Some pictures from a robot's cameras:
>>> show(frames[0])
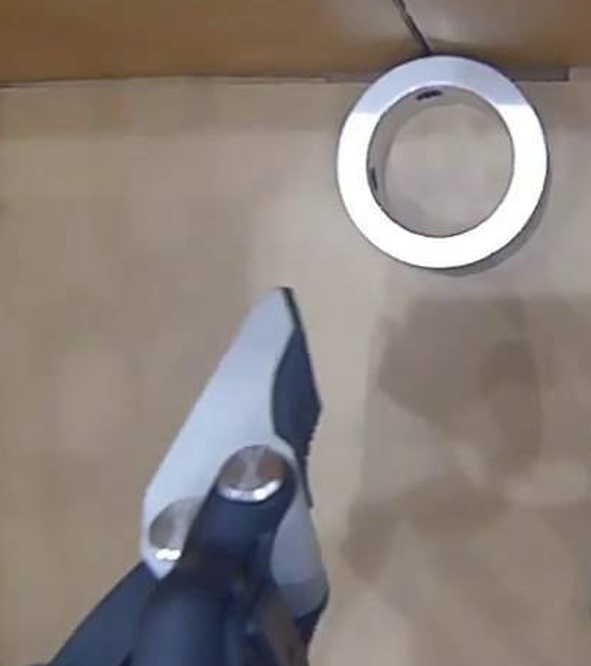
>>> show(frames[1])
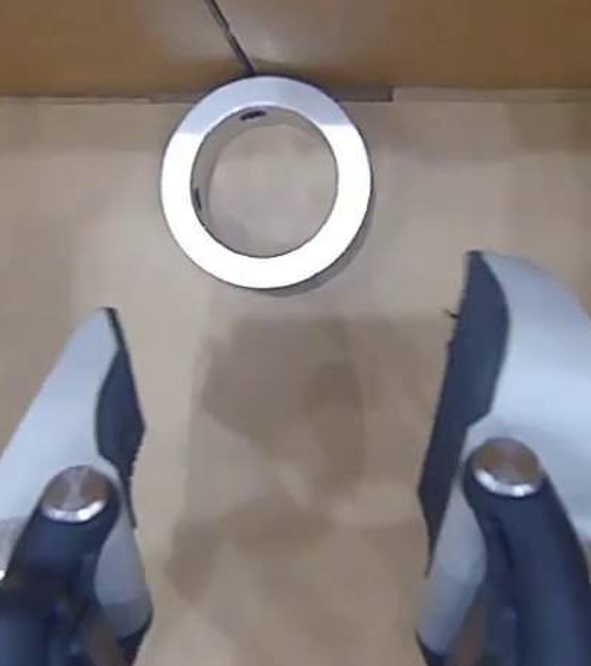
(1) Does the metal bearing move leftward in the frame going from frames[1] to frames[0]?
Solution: no
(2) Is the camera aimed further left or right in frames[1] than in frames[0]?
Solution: right
